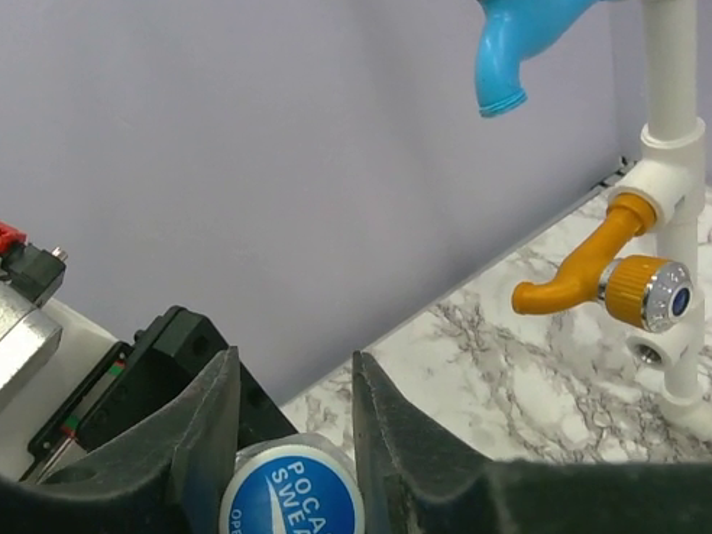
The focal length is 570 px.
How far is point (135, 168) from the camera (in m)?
0.544
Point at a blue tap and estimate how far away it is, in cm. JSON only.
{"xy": [530, 12], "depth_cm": 23.0}
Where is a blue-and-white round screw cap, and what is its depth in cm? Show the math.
Position in the image: (293, 511)
Edges: (220, 523), (363, 523)
Size in the image = 363 - 220 = 143 px
Actual size ≈ 2.8 cm
Depth = focal length · actual size / size in the image = 570 · 2.8 / 143 = 11.2 cm
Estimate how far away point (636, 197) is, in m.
0.338
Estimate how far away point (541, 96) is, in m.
0.711
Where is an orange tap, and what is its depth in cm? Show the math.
Position in the image: (630, 216)
Edges: (533, 313), (651, 207)
Size in the image = √((651 - 533)² + (313 - 207)²) = 159 px
Actual size ≈ 9.6 cm
Depth = focal length · actual size / size in the image = 570 · 9.6 / 159 = 34.4 cm
